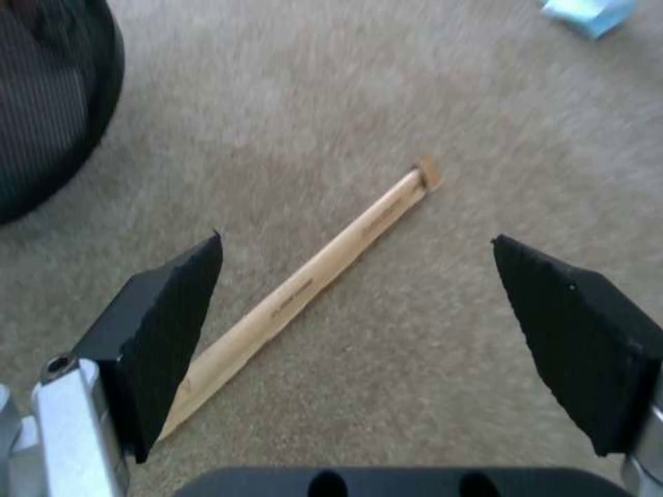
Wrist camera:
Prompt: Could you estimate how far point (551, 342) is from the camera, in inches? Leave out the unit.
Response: 3.7

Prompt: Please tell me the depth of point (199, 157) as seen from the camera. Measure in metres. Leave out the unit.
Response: 0.292

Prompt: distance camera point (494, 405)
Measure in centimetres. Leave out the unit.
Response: 20.1

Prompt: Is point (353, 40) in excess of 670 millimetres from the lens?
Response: nope

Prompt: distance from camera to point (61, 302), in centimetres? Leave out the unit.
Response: 23.5

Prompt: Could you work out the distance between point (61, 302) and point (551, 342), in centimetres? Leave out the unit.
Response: 29.0

